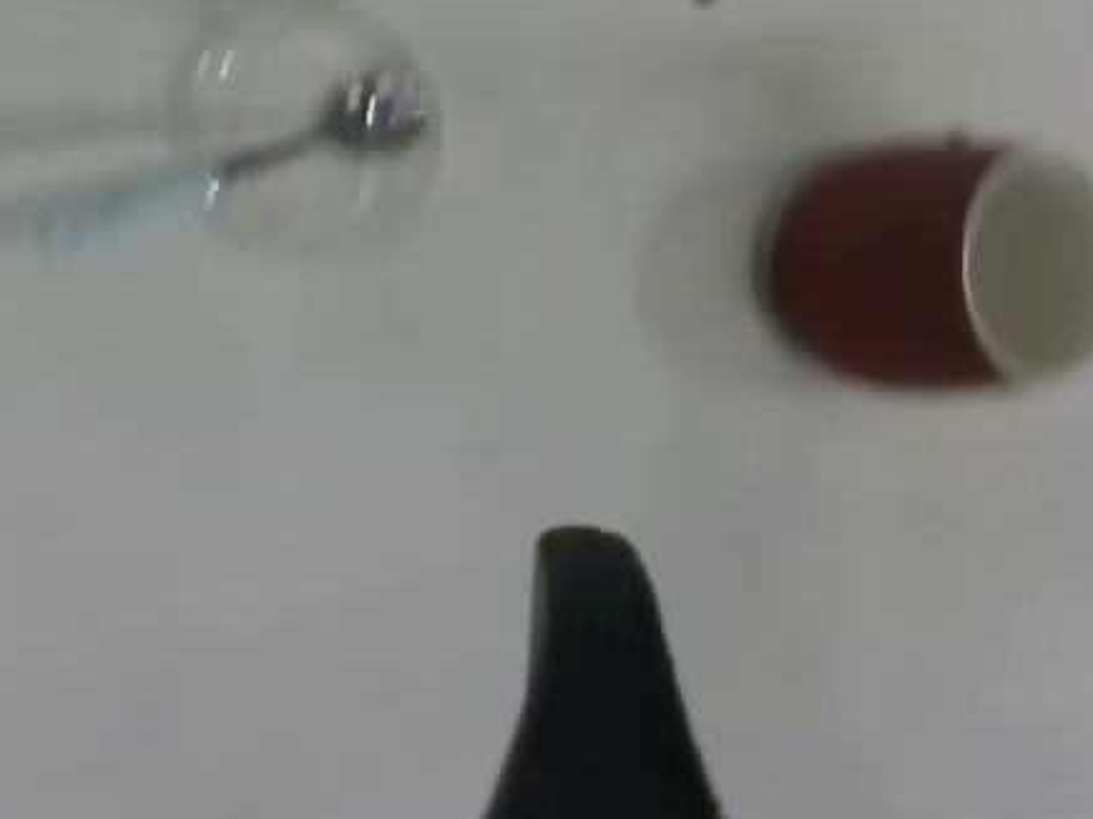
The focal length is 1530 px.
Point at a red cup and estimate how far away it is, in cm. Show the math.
Pixel: (878, 267)
Endpoints: (942, 139), (942, 388)
Apparent size = 388 - 139 = 249 px
True size ≈ 8.3 cm
Depth = focal length × true size / apparent size = 1530 × 8.3 / 249 = 51.0 cm
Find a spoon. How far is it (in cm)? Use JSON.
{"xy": [114, 194], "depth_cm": 46.0}
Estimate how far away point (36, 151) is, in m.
0.450
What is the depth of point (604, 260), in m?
0.535
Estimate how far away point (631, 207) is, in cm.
54.0
